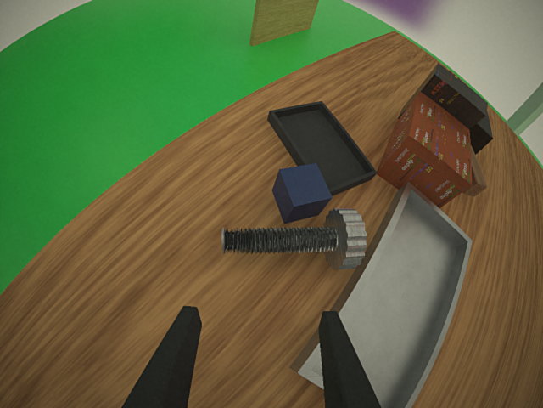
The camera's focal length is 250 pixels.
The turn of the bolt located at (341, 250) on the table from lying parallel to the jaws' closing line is 5 degrees.
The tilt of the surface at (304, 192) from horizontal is 0 degrees.
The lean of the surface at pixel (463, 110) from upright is 18 degrees.
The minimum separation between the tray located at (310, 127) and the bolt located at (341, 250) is 0.02 meters.
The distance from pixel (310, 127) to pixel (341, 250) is 0.15 meters.
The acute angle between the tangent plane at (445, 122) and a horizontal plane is 0 degrees.
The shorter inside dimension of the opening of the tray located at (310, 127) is 0.06 meters.
